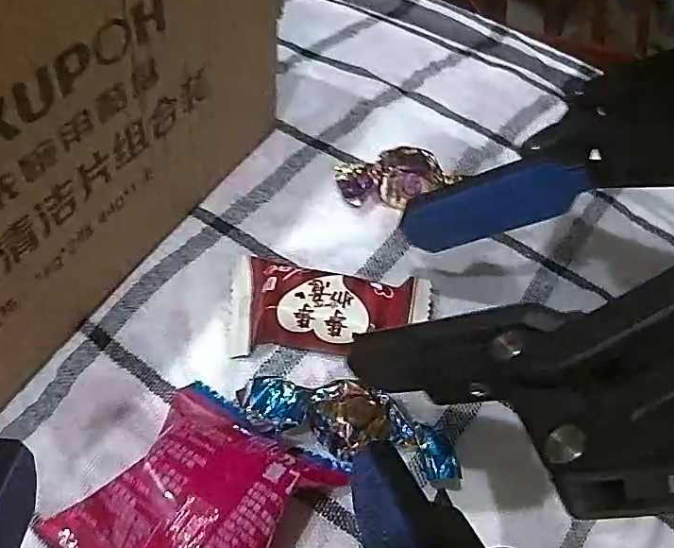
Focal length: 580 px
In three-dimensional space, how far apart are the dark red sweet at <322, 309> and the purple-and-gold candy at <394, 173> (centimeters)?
Straight line: 6.6 cm.
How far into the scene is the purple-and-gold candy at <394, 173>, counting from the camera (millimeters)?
211 mm from the camera.
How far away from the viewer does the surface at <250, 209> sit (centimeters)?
21.7 cm.
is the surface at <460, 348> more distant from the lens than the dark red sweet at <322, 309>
No.
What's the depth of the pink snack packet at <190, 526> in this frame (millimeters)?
Close to 119 mm.
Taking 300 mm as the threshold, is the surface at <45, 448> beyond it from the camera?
No.
